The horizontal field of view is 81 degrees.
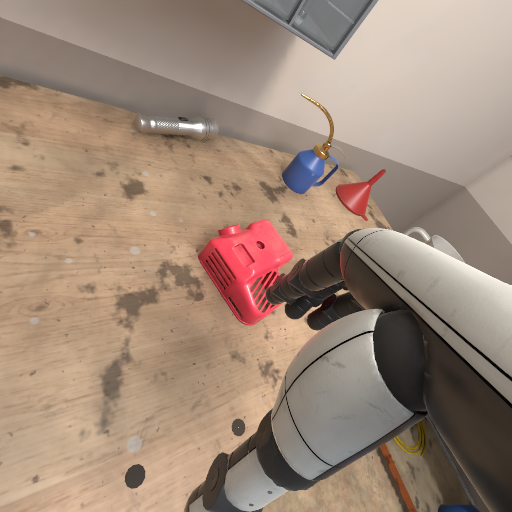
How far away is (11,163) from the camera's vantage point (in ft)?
1.245

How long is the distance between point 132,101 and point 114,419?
0.544 m

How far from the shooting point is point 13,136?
40.1 centimetres

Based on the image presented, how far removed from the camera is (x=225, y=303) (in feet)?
1.452

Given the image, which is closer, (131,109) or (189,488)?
(189,488)

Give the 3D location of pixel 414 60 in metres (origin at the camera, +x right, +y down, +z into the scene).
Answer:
(0.386, -0.476, 0.724)

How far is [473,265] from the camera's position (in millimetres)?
1566

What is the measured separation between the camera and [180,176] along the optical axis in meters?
0.537

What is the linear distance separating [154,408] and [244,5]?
2.019 ft

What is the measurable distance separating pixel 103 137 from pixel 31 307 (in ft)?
1.003

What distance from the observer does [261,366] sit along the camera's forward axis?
0.418 metres

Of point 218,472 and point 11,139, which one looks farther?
point 11,139

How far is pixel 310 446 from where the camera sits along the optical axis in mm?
105

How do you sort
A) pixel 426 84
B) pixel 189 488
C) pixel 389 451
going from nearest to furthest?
pixel 189 488
pixel 426 84
pixel 389 451

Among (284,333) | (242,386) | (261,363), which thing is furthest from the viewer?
(284,333)

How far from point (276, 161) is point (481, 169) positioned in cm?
128.7

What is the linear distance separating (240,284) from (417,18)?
687mm

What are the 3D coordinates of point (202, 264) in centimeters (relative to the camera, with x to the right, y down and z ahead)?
(-8.2, 1.3, 45.4)

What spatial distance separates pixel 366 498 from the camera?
1374 mm

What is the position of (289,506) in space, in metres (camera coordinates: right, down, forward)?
(0.133, 0.992, 1.178)

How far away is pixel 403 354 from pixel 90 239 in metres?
0.393

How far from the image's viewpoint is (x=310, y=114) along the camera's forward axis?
0.759 metres

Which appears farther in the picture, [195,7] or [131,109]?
[131,109]
